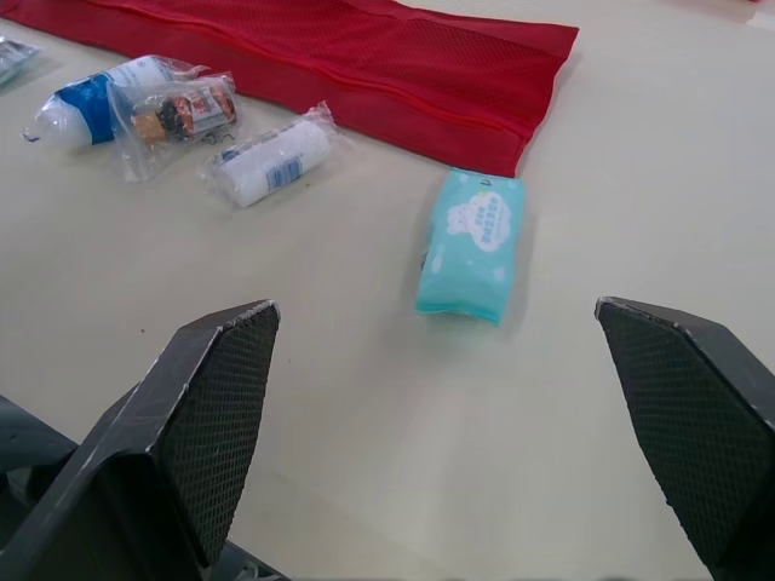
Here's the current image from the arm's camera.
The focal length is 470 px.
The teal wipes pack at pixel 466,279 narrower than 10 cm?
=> yes
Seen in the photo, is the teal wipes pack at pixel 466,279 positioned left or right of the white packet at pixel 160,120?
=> right
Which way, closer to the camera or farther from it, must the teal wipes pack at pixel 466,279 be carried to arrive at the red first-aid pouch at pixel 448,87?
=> farther
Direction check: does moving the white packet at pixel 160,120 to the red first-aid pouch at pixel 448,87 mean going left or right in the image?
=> right
